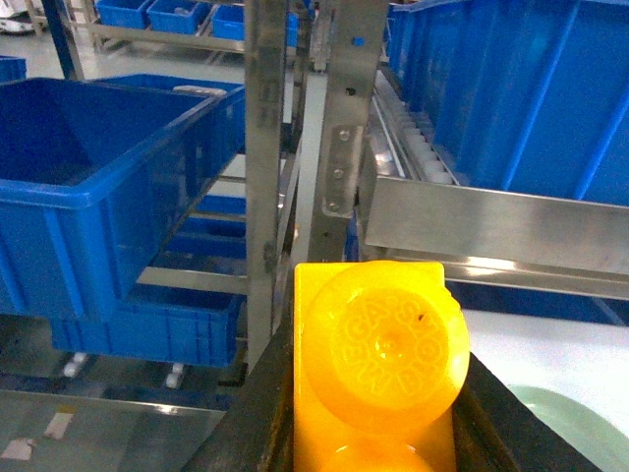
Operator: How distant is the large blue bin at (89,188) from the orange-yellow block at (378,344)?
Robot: Around 37.6 cm.
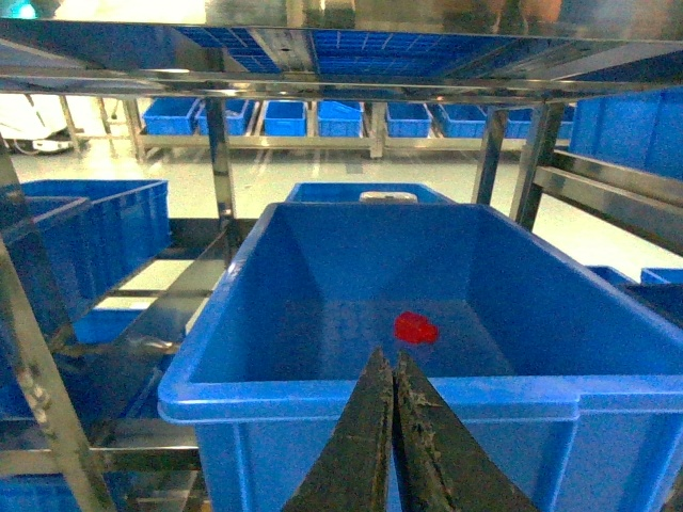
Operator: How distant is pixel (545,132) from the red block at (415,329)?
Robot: Around 63.7 cm.
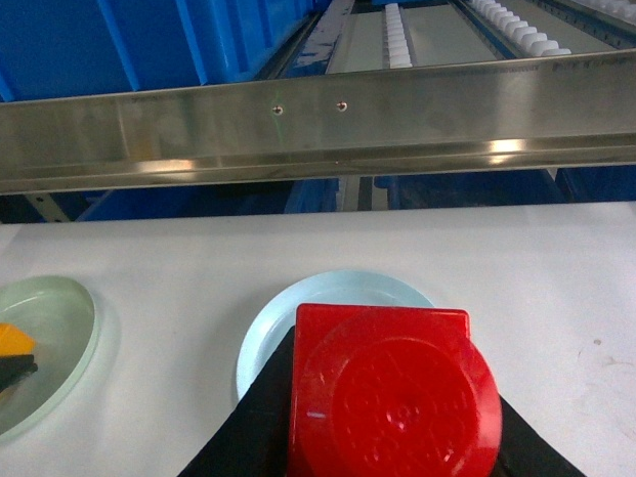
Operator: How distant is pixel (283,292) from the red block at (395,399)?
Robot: Around 34.1 cm.
